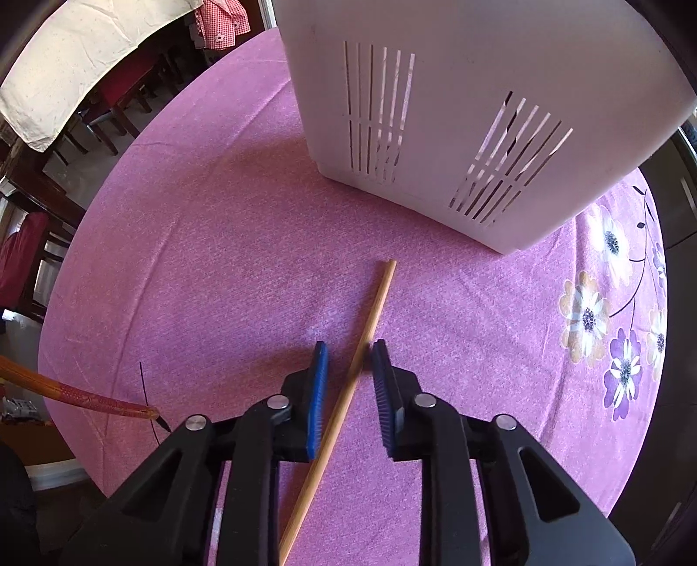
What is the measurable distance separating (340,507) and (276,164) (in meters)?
0.210

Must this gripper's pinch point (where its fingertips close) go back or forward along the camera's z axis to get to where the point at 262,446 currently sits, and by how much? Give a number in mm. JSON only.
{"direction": "back", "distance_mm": 69}

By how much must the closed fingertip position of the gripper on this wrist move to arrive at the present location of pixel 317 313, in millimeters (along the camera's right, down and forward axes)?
(-16, -23, 5)

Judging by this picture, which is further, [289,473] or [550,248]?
[550,248]

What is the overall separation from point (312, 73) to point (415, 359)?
0.446 ft

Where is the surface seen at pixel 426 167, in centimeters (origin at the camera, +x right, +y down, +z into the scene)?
(3.5, -5.2, 10.5)

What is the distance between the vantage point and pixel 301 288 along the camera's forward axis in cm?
13.8

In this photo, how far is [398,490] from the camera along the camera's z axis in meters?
0.109

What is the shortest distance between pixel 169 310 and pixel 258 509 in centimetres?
13.7

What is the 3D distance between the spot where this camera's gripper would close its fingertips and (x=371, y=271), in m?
0.047

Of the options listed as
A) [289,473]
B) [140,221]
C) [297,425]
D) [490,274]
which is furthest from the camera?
[140,221]

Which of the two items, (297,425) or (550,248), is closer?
(297,425)

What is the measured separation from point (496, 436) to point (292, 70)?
0.487 feet

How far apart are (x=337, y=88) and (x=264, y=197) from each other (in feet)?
0.292

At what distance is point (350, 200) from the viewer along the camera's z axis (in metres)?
0.150

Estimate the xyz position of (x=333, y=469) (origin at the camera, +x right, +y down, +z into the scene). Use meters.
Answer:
(-0.006, 0.093, 0.114)

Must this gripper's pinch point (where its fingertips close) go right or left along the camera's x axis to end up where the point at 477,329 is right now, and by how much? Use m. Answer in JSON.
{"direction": "right", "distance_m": 0.068}

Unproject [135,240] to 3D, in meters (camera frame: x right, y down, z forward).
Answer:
(-0.157, -0.035, 0.153)

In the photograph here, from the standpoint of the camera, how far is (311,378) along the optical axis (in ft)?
0.309

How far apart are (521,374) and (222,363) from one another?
0.165 m

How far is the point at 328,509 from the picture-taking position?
107mm

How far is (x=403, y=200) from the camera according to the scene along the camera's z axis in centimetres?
13.8

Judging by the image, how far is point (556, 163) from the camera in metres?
0.063

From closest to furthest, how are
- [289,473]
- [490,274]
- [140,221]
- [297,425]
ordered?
[297,425] → [289,473] → [490,274] → [140,221]

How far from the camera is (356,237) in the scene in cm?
14.4

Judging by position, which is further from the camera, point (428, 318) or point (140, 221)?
point (140, 221)

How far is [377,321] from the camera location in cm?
13.2
